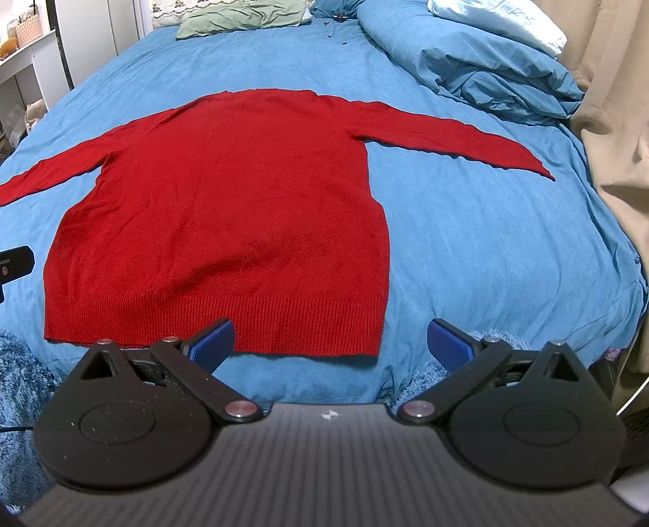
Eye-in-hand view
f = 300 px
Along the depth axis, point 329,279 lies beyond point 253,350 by 4 centimetres.
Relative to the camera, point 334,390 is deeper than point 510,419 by 19 centimetres.
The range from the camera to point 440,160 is 44 centimetres.
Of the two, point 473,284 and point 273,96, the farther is point 273,96.
